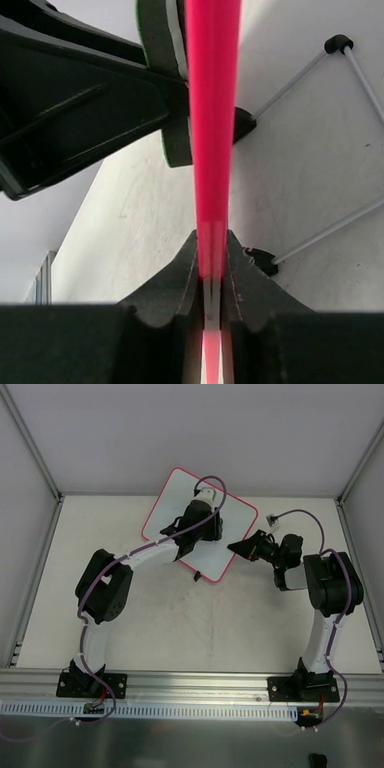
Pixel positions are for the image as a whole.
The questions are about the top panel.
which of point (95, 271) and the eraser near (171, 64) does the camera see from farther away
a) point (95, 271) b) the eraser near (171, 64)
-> a)
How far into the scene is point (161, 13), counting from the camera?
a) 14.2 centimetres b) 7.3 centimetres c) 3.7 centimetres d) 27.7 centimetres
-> a)
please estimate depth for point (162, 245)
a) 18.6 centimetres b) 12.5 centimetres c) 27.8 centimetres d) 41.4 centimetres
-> d)
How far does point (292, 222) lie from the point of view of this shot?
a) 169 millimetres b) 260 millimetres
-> b)
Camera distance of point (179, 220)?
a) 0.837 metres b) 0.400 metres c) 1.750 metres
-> b)
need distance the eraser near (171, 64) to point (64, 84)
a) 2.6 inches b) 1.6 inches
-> b)
